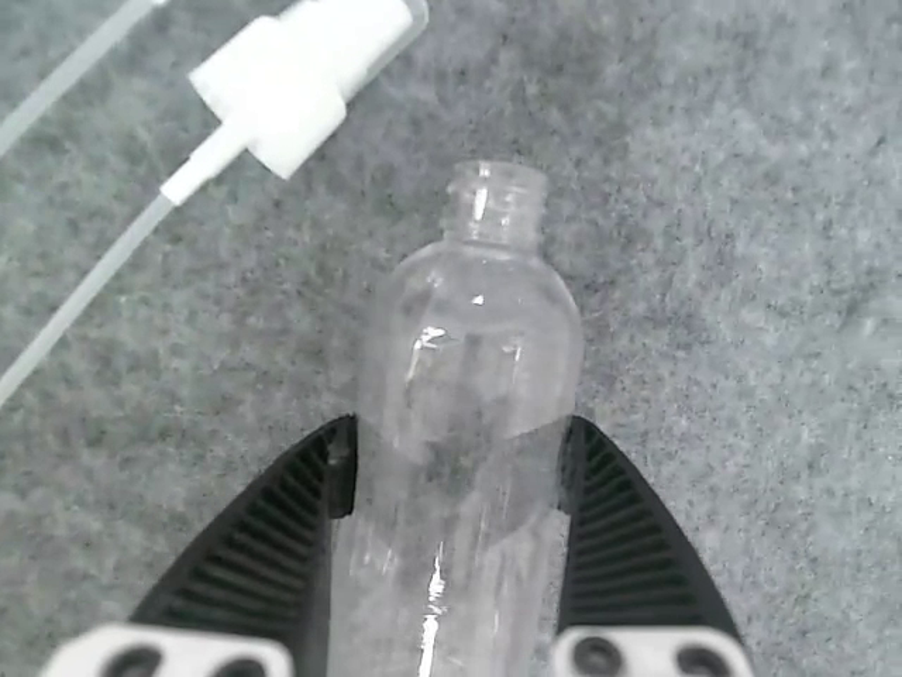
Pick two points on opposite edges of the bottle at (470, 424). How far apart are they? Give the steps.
Physical span ~ 4.3 cm
Edge pixels: (358, 414), (562, 433)
Span in pixels = sqrt((562 - 358)**2 + (433 - 414)**2) = 205 px
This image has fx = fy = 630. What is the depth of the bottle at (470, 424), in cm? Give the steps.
Distance from the camera = focal length * physical span / span in pixels = 630 * 4.3 / 205 = 13.2 cm
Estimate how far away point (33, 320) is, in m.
0.118
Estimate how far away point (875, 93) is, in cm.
16.6
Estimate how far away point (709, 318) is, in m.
0.162
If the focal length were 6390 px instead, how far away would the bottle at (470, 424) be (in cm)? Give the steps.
Distance from the camera = focal length * physical span / span in pixels = 6390 * 4.3 / 205 = 134.0 cm
